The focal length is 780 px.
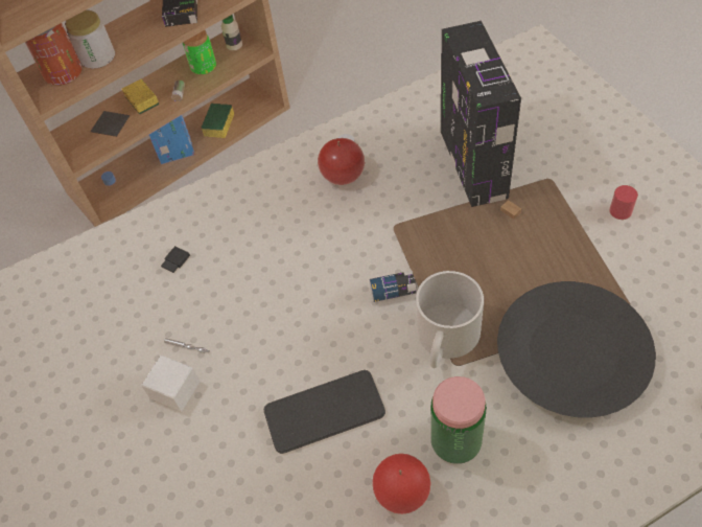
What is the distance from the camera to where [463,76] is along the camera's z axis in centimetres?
105.1

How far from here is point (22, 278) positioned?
1.179 m

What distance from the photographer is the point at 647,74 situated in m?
2.180

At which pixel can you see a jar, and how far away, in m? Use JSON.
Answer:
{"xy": [458, 419], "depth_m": 0.863}

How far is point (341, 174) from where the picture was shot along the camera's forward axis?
1.186 meters

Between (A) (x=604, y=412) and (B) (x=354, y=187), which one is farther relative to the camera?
(B) (x=354, y=187)

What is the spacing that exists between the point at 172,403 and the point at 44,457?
0.584ft

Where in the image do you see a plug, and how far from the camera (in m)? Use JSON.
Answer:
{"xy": [174, 259], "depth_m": 1.163}

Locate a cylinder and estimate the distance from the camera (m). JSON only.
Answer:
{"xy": [623, 202], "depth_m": 1.117}

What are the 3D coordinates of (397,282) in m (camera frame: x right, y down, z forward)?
(0.064, 0.027, 1.080)

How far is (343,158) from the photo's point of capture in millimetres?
1179

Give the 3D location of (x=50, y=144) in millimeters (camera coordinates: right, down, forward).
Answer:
(-675, -266, 1767)

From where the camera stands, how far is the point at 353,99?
7.284 feet

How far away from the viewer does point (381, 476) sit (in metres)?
0.900

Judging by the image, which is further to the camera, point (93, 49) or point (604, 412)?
point (93, 49)

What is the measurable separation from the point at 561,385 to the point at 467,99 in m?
0.397

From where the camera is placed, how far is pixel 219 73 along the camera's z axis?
79.52 inches

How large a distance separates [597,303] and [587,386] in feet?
0.400

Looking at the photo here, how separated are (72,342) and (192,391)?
7.96 inches
